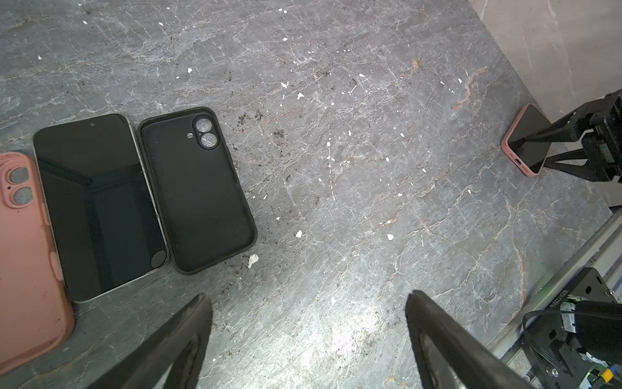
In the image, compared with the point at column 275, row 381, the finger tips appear higher.
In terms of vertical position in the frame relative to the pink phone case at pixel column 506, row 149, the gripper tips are further down.
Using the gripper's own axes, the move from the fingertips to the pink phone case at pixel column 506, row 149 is 34 cm to the right, 3 cm down and 29 cm forward.
